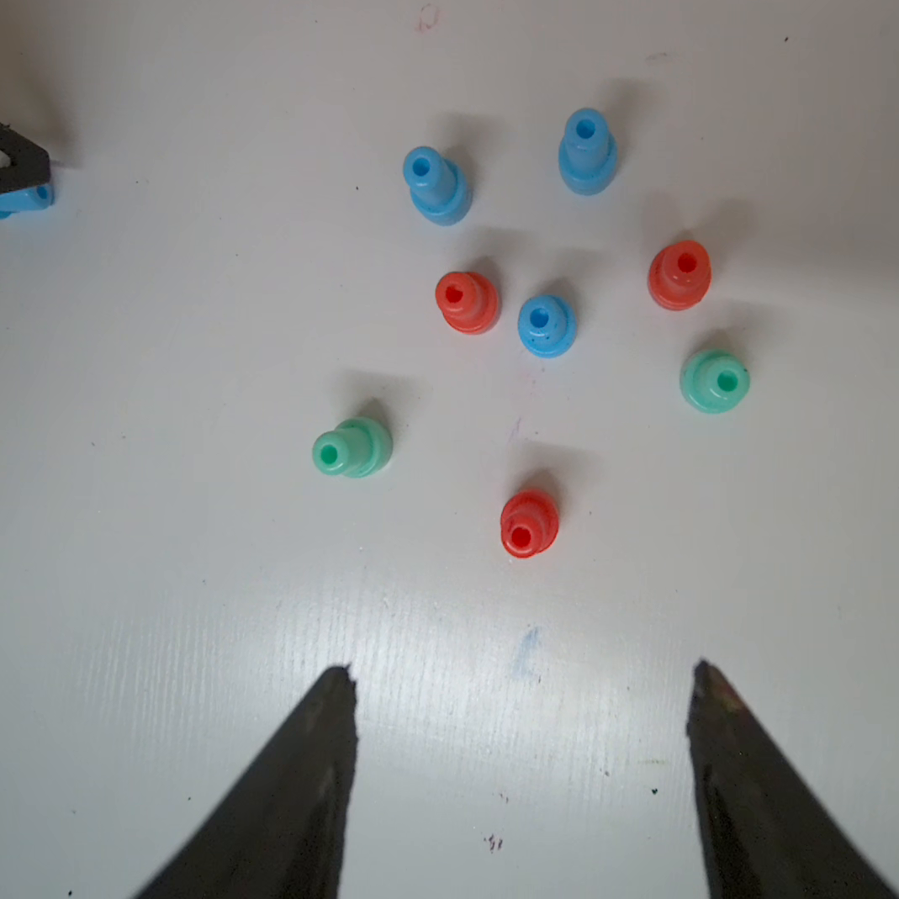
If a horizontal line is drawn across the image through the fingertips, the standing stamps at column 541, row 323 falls above it.
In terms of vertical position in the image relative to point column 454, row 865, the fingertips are further up.
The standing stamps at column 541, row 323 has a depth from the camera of 0.23 meters.
